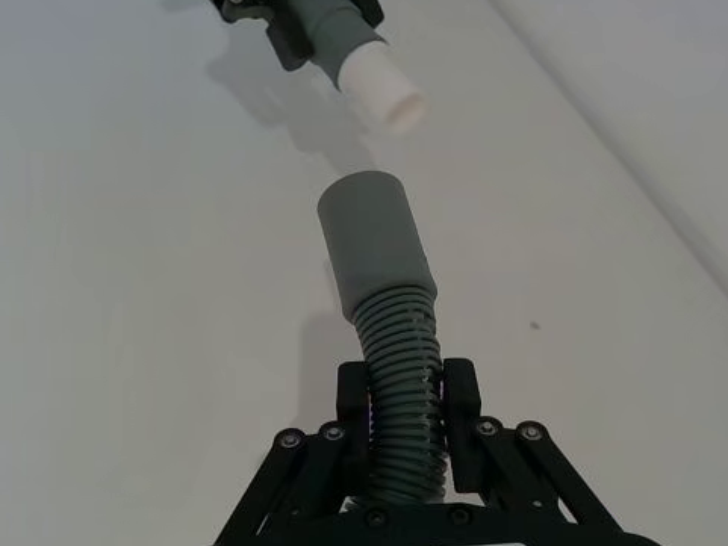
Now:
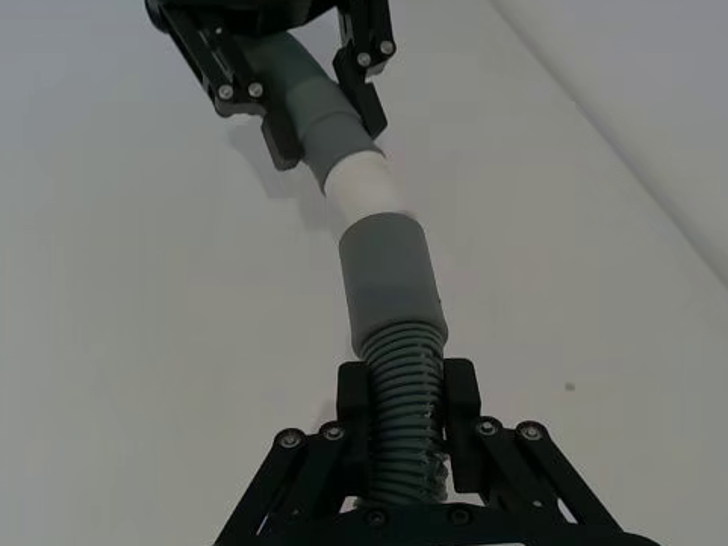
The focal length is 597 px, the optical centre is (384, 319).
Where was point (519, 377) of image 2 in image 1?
[490, 319]
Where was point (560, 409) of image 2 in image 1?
[529, 350]
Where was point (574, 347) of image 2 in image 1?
[543, 292]
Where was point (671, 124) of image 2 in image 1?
[638, 85]
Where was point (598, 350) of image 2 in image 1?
[566, 296]
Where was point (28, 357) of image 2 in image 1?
out of view
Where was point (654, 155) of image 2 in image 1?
[621, 115]
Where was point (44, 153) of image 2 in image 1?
[6, 86]
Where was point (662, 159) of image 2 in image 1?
[629, 120]
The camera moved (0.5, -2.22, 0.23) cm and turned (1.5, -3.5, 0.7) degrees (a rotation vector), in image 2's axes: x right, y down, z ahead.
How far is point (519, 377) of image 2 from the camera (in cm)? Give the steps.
Same point in image 1: (490, 319)
Lens distortion: small
Without the rotation = (490, 319) rotated by (-1.5, 3.5, -0.7) degrees = (528, 333)
Parallax in y = 333 − 377 = -44 px
Pixels from centre = 333 − 319 = 14 px
Depth = (focal length × move down − pixels from centre × move ahead) / parallax = (597 × (-2.22) − 14 × 0.23) / (-44) = (-1325.34 − 3.22) / (-44) = -1328.56 / (-44) = 30.2 cm
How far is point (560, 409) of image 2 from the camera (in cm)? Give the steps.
Same point in image 1: (529, 350)
Lens distortion: small
Without the rotation = (529, 350) rotated by (-1.5, 3.5, -0.7) degrees = (569, 364)
Parallax in y = 364 − 409 = -45 px
Pixels from centre = 364 − 319 = 45 px
Depth = (focal length × move down − pixels from centre × move ahead) / parallax = (597 × (-2.22) − 45 × 0.23) / (-45) = (-1325.34 − 10.35) / (-45) = -1335.69 / (-45) = 29.7 cm
